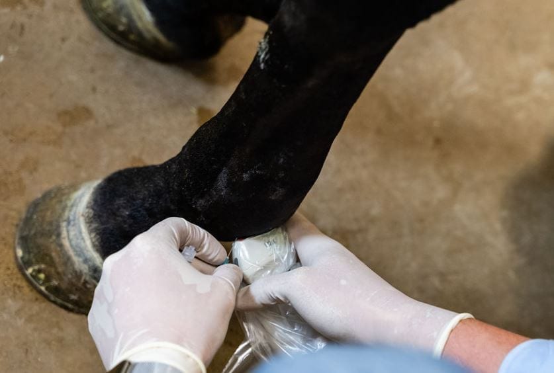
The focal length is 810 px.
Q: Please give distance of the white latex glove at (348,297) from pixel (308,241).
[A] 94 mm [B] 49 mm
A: [A] 94 mm
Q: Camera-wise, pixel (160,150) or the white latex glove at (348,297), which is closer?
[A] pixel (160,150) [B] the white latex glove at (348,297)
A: [B] the white latex glove at (348,297)
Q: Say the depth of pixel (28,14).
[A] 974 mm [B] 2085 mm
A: [A] 974 mm
